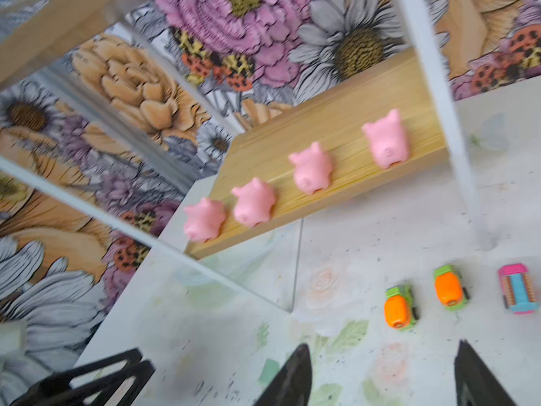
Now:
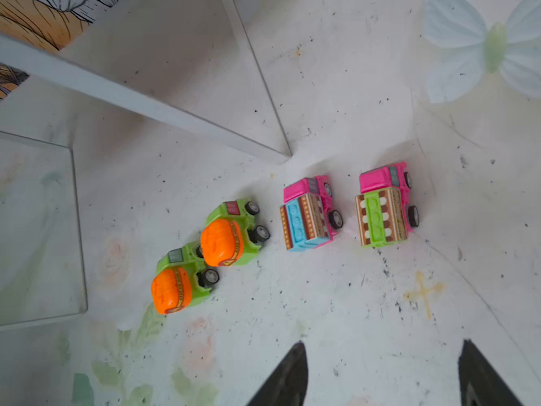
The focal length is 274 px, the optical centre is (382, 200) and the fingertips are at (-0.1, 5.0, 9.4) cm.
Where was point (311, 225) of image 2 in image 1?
[533, 294]
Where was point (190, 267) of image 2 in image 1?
[408, 301]
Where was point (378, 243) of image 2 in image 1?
out of view
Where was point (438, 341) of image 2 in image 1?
out of view
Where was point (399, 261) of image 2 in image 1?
out of view
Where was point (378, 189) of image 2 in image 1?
out of view
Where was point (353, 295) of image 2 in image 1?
out of view
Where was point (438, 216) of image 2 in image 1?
out of view
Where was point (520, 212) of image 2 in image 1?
out of view
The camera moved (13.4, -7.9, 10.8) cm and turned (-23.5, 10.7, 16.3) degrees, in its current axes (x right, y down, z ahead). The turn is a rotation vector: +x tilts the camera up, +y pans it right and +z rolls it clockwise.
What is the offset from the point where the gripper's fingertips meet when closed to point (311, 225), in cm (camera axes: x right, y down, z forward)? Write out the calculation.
In image 1: (533, 294)
Lens distortion: small
Corrected for the turn = (533, 294) rotated by (23.5, -10.7, -16.3) degrees = (472, 142)
Parallax in x = 472 − 311 = 161 px
Pixels from centre = 472 − 382 = 90 px
Depth = (focal length × move right − pixels from centre × move ahead) / parallax = (274 × 13.4 − 90 × 10.8) / 161 = (3671.6 − 972) / 161 = 2699.6 / 161 = 16.8 cm
Right of the camera = (x − centre x) × depth / focal length = (311 − 382) × 16.8 / 274 = -4.4 cm
Down from the camera = (y − centre y) × depth / focal length = (225 − 200) × 16.8 / 274 = 1.5 cm
Offset = (right, down, depth) − fingertips = (-4.4, 1.5, 16.8) − (-0.1, 5.0, 9.4) = (-4.3, -3.5, 7.4) cm
Would closing now pinch that exact spot? no
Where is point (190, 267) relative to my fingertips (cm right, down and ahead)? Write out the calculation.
In image 1: (408, 301)
Lens distortion: small
Corrected for the turn = (408, 301) rotated by (23.5, -10.7, -16.3) degrees = (367, 182)
Parallax in x = 367 − 190 = 177 px
Pixels from centre = 367 − 382 = -15 px
Depth = (focal length × move right − pixels from centre × move ahead) / parallax = (274 × 13.4 − (-15) × 10.8) / 177 = (3671.6 − (-162)) / 177 = 3833.6 / 177 = 21.7 cm
Right of the camera ≈ -15.3 cm
Down from the camera ≈ 4.9 cm
Offset = (right, down, depth) − fingertips = (-15.3, 4.9, 21.7) − (-0.1, 5.0, 9.4) = (-15.2, -0.1, 12.3) cm
Would closing now pinch that exact spot? no
